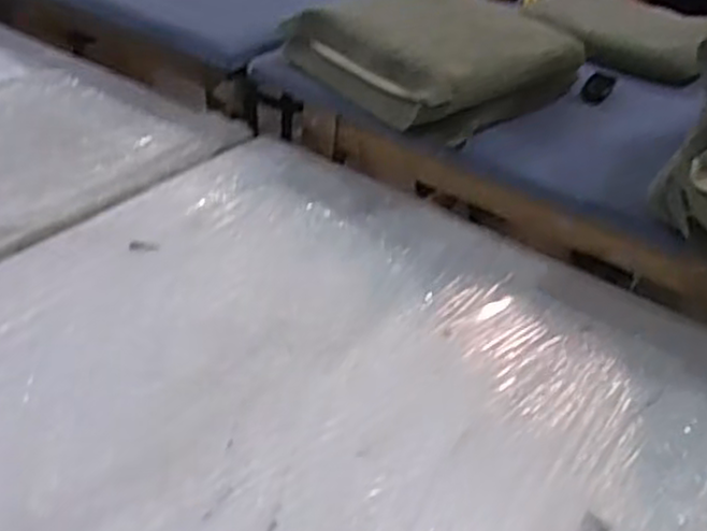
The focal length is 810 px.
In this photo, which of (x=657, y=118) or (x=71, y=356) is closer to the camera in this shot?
(x=71, y=356)

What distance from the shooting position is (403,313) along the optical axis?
126.3 cm

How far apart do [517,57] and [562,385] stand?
2.048ft

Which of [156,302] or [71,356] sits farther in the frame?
[156,302]

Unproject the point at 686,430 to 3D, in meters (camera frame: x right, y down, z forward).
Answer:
(0.451, 0.224, 1.094)

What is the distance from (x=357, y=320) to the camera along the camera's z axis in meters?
1.227

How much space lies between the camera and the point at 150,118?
1.670m

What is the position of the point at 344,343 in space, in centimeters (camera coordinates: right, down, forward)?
(-1.3, 11.3, 118.0)

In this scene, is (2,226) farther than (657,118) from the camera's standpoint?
No

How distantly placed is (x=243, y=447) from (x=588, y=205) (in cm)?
75.1

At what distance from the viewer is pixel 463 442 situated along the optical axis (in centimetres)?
106.5

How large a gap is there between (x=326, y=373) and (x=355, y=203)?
1.456 feet

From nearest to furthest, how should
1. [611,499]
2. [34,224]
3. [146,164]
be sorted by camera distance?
[611,499], [34,224], [146,164]

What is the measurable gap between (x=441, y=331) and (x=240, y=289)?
0.319 m

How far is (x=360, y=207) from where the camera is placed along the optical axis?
1471 millimetres

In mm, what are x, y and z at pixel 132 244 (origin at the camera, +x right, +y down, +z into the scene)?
(-360, -34, 1333)

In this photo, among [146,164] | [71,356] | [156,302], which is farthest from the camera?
[146,164]

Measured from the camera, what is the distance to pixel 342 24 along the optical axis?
1.514 meters

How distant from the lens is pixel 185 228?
1.376m

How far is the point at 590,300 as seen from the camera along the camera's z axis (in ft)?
4.449

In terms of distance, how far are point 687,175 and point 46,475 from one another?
0.922 metres

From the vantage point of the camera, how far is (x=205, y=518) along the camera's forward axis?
92.8 centimetres

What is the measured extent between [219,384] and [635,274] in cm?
75.5
